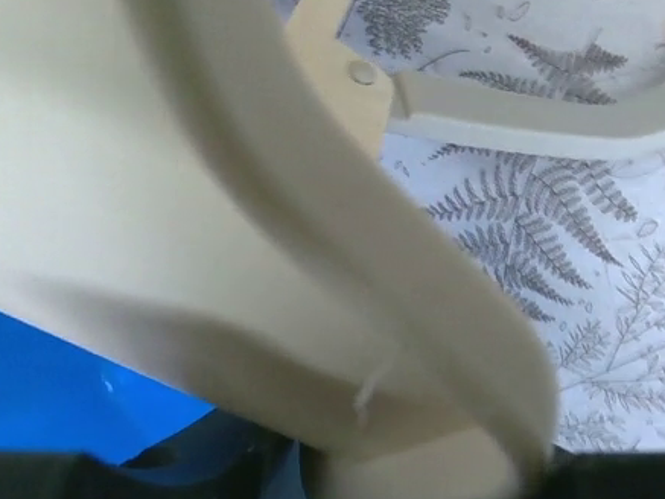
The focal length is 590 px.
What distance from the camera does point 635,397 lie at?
26.5 centimetres

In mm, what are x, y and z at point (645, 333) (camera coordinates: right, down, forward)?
(140, 38, 253)

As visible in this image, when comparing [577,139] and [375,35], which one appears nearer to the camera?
[577,139]

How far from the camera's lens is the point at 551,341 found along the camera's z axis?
0.929 feet

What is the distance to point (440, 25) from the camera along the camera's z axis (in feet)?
0.877

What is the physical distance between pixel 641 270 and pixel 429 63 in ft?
0.438

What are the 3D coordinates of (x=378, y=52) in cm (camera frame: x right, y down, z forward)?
(2.3, -9.6, 29.1)

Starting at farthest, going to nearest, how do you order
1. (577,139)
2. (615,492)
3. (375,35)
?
(375,35) > (577,139) > (615,492)

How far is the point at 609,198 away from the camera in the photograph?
0.245m

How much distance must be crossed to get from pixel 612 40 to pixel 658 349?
13.4cm

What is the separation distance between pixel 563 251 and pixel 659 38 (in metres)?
0.096

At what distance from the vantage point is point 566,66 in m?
0.240

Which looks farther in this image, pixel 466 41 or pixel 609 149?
pixel 466 41

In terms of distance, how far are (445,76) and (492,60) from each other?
2.4 cm

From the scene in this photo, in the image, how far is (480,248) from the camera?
29.0 centimetres

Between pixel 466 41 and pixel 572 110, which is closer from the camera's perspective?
pixel 572 110

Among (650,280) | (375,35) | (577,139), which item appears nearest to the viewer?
(577,139)

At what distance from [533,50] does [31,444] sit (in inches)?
19.89

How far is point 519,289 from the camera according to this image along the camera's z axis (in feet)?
0.933

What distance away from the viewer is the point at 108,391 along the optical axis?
56.4cm

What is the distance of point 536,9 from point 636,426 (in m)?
0.195

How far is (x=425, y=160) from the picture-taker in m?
0.294

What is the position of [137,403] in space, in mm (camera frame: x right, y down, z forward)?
(-177, 141, 547)
